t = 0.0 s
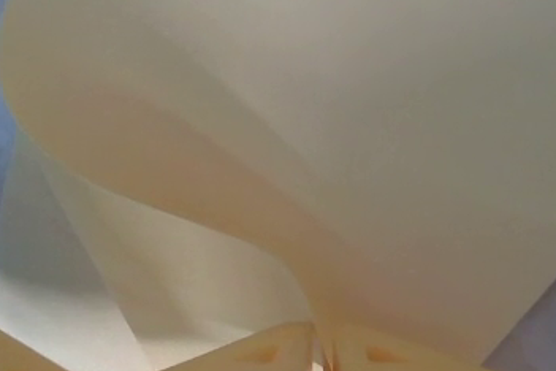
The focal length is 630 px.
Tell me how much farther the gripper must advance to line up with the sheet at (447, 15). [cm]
0.7
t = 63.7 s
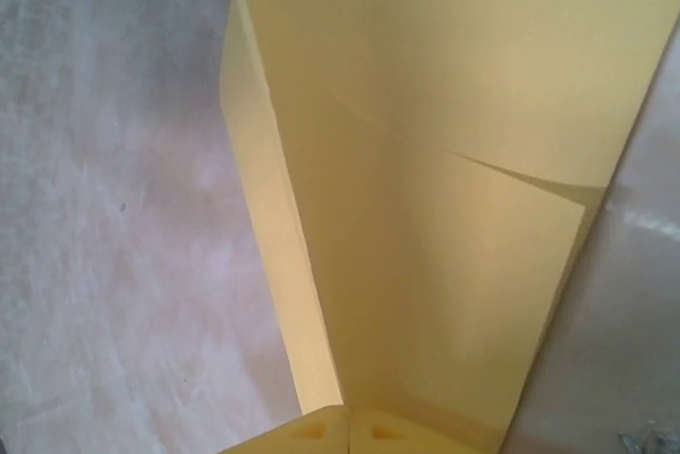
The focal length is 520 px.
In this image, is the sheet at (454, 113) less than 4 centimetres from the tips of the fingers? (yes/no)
no
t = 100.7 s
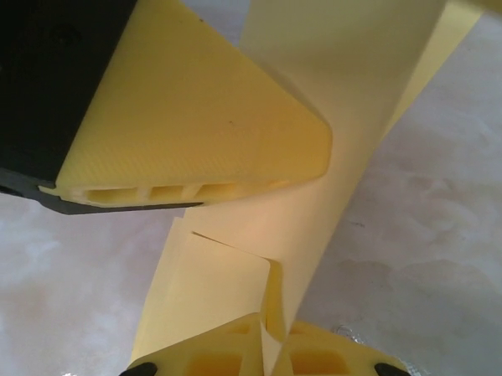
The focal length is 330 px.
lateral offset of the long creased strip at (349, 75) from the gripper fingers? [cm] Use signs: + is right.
+2.0
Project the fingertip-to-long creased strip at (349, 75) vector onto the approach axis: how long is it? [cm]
1.8
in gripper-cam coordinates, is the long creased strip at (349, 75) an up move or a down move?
up
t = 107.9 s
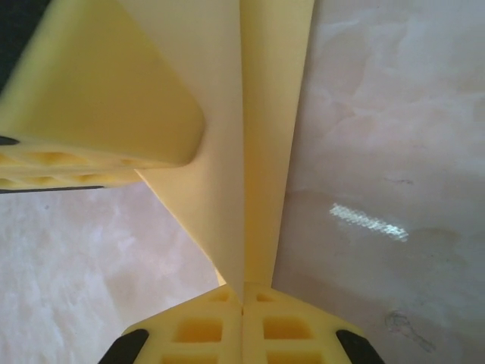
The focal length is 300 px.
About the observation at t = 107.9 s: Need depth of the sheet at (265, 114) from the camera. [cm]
10.7
